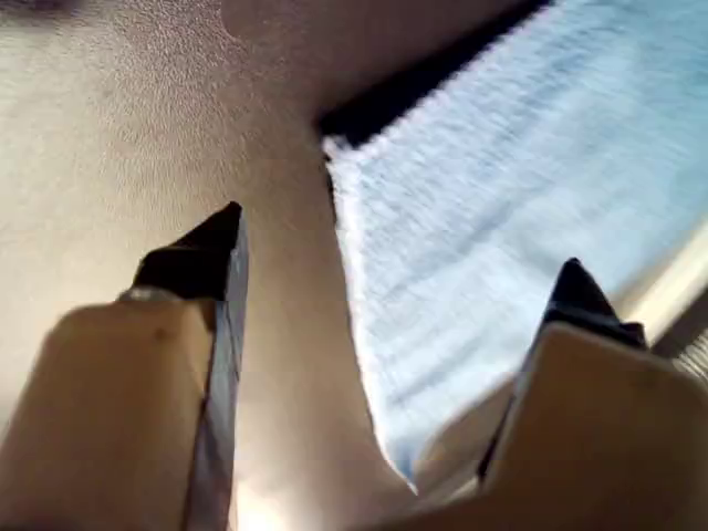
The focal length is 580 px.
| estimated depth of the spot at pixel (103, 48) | 94mm. |
